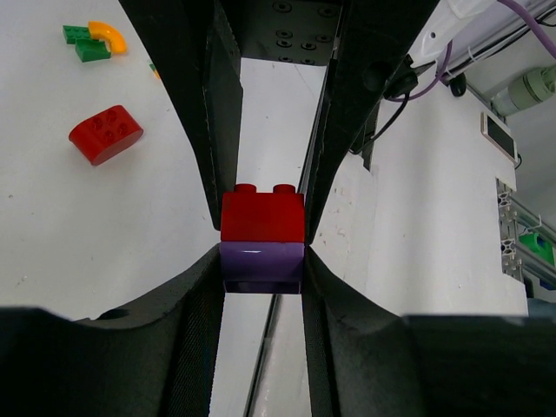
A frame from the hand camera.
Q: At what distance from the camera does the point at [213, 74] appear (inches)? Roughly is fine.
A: That's 4 in.
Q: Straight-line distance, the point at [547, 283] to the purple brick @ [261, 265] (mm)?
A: It's about 950 mm.
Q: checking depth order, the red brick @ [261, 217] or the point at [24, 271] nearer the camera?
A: The red brick @ [261, 217] is closer to the camera.
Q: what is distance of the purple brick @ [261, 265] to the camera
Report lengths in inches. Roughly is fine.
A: 5 in.
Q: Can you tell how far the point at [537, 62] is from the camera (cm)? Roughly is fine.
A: That's 84 cm.
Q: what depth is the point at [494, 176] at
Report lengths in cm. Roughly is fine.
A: The depth is 81 cm.
